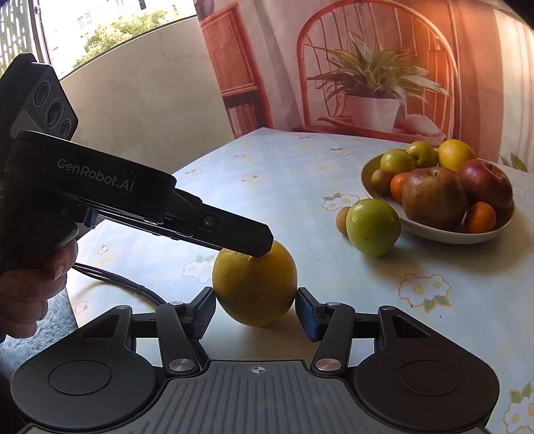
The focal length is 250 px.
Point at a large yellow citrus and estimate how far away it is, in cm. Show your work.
Position in the image: (254, 289)
Edge pixels: (214, 292), (297, 278)
Span in pixels = √((297 - 214)² + (292 - 278)²) = 84 px
Actual span ≈ 4.4 cm
Depth = focal length × actual span / span in pixels = 250 × 4.4 / 84 = 13.1 cm
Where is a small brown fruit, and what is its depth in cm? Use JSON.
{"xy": [340, 216], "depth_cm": 22.8}
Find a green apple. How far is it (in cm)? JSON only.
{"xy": [373, 223], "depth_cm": 17.5}
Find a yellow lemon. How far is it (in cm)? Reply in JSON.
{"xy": [453, 153], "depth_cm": 22.0}
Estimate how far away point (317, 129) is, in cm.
63.9
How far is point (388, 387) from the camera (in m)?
0.04
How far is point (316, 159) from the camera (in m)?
0.39
